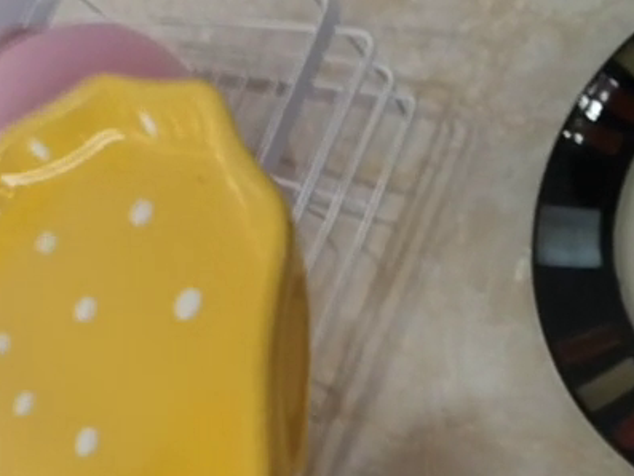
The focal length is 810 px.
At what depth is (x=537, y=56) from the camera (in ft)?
1.325

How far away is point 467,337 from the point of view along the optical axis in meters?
0.381

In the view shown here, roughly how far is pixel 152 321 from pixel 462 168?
0.267 meters

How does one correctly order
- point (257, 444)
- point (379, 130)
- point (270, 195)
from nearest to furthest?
1. point (257, 444)
2. point (270, 195)
3. point (379, 130)

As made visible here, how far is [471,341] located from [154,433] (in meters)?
0.242

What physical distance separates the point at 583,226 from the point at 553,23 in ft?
0.404

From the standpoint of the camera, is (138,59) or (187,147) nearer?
(187,147)

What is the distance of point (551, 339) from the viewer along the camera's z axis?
324 millimetres

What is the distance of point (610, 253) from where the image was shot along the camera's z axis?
13.03 inches

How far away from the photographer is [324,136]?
0.483m

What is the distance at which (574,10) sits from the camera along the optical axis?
1.305 feet

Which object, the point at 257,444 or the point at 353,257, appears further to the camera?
the point at 353,257

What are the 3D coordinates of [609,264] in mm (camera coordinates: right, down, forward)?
(120, 11, 329)

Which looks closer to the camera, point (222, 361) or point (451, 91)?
point (222, 361)

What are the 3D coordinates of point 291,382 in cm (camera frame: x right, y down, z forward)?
(-0.4, 2.5, 14.0)

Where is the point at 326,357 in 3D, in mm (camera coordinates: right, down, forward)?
(5, 63, 430)

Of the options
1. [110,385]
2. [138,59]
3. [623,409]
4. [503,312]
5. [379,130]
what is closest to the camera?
[110,385]

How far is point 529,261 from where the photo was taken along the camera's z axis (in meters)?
0.372

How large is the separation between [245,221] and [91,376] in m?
0.058

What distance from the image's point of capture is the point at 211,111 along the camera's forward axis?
17.6cm

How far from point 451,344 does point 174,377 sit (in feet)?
0.792

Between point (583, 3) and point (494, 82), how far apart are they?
0.198ft

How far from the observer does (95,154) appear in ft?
0.735
